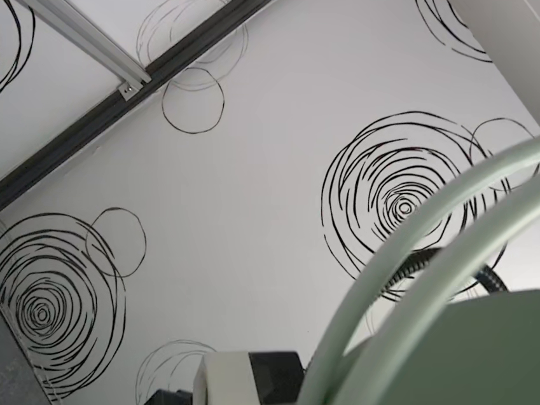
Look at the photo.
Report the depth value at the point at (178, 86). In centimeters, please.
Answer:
Around 82.3 cm
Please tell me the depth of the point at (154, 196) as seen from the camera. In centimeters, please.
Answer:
Around 80.7 cm
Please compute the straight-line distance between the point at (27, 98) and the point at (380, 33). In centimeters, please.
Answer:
Around 59.2 cm
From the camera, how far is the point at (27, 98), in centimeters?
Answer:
Around 70.5 cm
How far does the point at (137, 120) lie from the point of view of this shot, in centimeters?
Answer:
Around 83.0 cm
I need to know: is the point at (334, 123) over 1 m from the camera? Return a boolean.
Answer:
False
